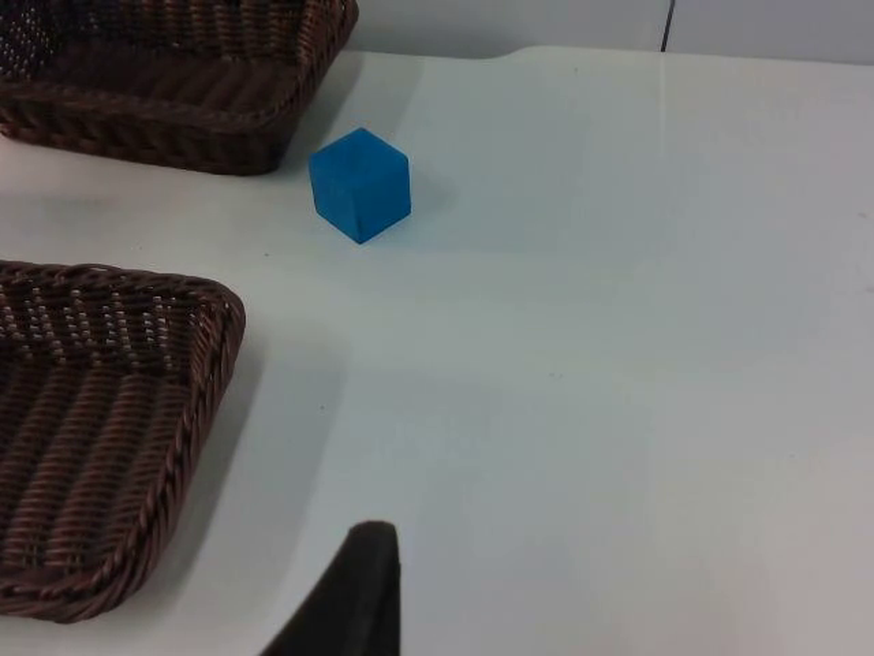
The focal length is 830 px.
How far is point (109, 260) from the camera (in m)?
0.565
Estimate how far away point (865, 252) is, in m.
0.559
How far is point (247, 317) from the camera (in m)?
0.529
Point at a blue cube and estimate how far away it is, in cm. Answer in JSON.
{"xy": [358, 185], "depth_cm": 53.8}
